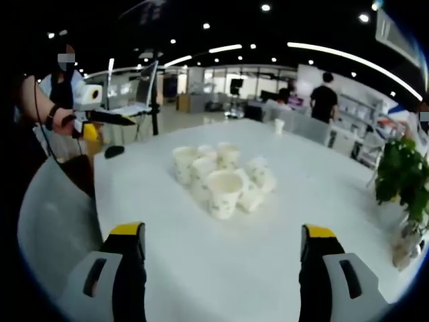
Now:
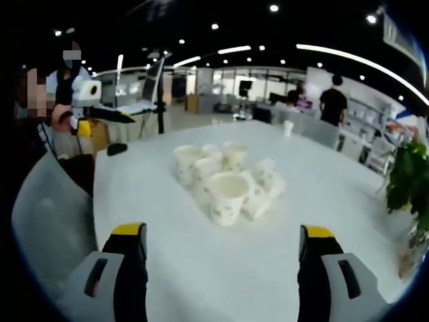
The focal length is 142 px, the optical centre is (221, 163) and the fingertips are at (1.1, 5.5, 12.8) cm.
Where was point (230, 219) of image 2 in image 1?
[227, 212]
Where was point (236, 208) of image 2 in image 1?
[232, 202]
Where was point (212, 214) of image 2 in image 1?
[210, 209]
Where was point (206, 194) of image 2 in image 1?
[205, 192]
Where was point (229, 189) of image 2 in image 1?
[226, 185]
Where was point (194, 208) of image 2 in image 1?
[192, 205]
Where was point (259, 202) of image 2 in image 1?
[252, 197]
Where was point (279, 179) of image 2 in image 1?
[270, 176]
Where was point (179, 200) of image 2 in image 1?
[178, 199]
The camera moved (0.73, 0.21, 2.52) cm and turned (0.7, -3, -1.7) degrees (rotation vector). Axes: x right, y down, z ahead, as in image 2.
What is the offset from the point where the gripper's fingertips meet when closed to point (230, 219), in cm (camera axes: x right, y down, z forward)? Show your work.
Same point in image 1: (227, 212)
Lens distortion: small
With the camera's turn undone = (227, 212) rotated by (-0.7, 3, 1.7) degrees = (233, 214)
Shift in y = 214 - 219 = -5 px, too small to triangulate
Estimated depth: about 24.4 cm
Right of the camera: about 1.7 cm
Down from the camera: about 10.1 cm
Offset = (right, down, depth) - fingertips = (1.7, 10.1, 24.4) - (1.1, 5.5, 12.8) = (0.6, 4.6, 11.6) cm
Would closing now pinch that exact spot? no
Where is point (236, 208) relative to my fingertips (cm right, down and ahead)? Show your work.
Same point in image 1: (232, 202)
Lens distortion: small
With the camera's turn undone = (232, 202) rotated by (-0.7, 3, 1.7) degrees = (238, 205)
Shift in y = 205 - 208 = -3 px, too small to triangulate
Estimated depth: about 22.9 cm
Right of the camera: about 2.4 cm
Down from the camera: about 7.5 cm
Offset = (right, down, depth) - fingertips = (2.4, 7.5, 22.9) - (1.1, 5.5, 12.8) = (1.3, 2.0, 10.1) cm
Would closing now pinch that exact spot? no
